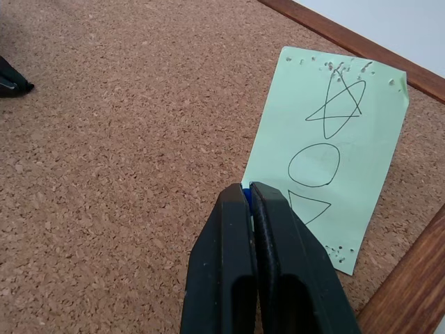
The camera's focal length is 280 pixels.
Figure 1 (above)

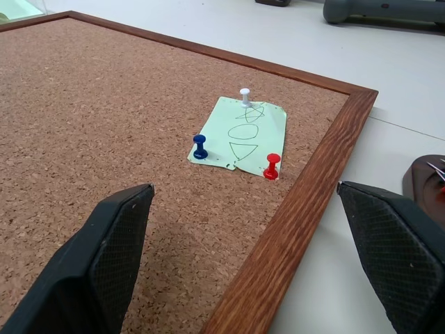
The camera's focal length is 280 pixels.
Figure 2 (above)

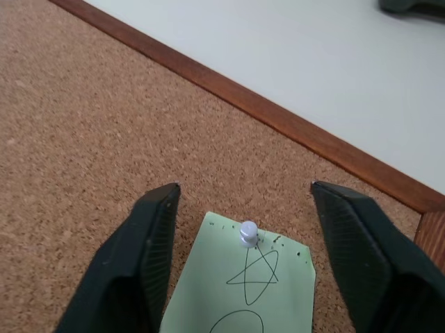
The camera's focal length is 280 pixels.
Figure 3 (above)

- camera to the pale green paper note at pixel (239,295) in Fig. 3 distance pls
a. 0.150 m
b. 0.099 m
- b.
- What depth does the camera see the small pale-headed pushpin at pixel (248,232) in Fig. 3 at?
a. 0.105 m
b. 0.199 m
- a.
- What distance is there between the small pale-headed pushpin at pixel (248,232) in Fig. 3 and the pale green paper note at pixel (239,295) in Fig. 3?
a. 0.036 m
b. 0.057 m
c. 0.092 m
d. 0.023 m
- d.
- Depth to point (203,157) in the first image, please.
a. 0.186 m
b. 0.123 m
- b.
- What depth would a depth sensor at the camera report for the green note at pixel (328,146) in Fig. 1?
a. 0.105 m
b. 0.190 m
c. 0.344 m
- a.
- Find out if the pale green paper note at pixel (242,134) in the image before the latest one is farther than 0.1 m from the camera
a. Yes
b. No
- a.
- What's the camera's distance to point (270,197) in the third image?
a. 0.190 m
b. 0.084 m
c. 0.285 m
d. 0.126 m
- d.
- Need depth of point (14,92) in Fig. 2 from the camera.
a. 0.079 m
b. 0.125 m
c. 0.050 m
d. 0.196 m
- d.
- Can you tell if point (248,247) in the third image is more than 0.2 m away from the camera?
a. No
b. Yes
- a.
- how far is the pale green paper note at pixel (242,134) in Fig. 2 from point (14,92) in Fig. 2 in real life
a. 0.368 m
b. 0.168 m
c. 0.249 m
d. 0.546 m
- b.
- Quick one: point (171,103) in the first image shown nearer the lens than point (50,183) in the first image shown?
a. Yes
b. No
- b.
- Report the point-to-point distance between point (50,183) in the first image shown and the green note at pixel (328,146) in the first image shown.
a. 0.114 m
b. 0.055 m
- a.
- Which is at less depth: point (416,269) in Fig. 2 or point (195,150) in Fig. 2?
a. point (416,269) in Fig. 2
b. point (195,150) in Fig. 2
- a.
